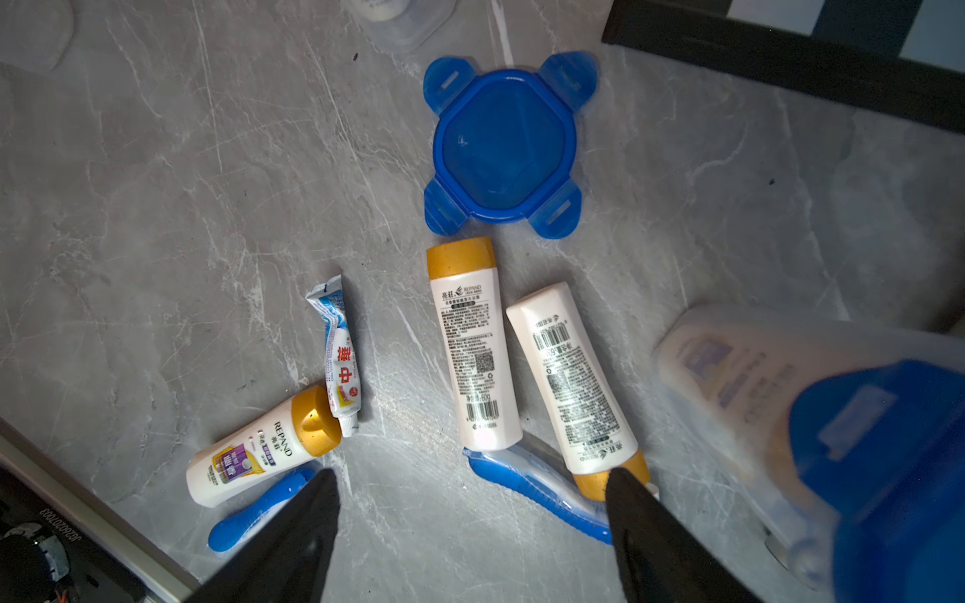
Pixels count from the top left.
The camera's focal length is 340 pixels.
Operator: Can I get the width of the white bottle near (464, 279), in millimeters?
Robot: 36 mm
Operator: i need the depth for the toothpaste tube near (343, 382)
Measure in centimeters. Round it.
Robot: 23 cm
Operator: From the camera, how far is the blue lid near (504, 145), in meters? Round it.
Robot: 0.20 m
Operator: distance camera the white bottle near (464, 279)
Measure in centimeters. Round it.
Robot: 20 cm
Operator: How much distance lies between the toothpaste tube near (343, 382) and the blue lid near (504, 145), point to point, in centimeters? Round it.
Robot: 18 cm
